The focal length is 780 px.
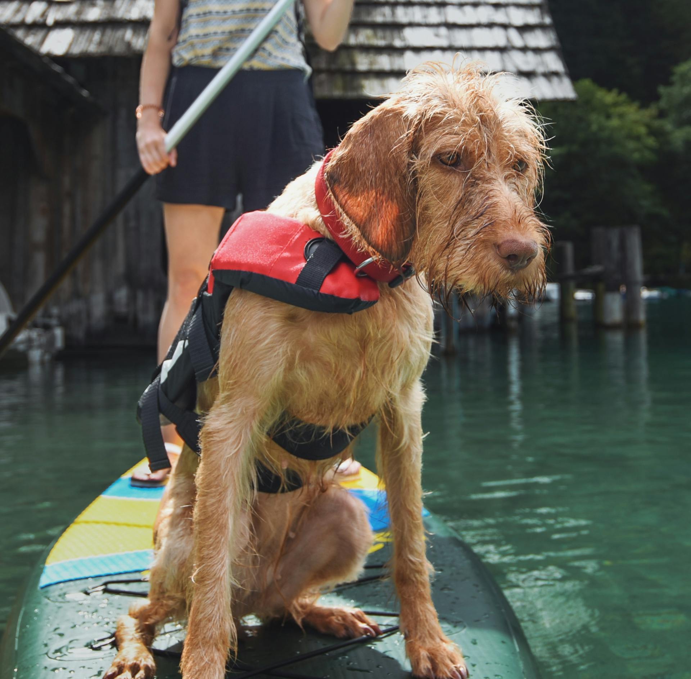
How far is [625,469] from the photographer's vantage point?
4117 millimetres

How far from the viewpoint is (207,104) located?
8.75 ft

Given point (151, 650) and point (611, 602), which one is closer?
point (151, 650)

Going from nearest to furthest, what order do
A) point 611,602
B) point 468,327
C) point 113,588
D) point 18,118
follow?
1. point 113,588
2. point 611,602
3. point 18,118
4. point 468,327

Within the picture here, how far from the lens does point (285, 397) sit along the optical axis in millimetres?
1681

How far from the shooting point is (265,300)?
5.20 ft

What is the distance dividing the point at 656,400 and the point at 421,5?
17.5 feet

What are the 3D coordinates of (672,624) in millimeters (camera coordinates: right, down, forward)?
(961, 840, 2283)

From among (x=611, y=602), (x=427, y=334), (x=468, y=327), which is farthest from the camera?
(x=468, y=327)

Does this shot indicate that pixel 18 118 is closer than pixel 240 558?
No

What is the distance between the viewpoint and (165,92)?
303 cm

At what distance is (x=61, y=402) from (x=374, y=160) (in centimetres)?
548

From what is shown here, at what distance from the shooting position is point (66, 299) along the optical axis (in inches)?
389

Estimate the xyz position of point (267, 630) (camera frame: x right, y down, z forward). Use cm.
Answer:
(-19, 73, 194)

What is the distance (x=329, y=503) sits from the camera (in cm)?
193

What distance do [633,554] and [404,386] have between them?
1.60 metres

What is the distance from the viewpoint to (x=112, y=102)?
9734 millimetres

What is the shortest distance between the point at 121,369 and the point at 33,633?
6703mm

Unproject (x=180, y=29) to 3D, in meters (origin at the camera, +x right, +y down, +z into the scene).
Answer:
(-0.61, -1.15, 2.88)

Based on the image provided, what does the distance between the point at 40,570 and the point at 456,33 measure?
7874mm

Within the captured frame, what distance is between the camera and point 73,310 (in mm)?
9914

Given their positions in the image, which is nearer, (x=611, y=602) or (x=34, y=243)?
(x=611, y=602)

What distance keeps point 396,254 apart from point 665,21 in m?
40.8
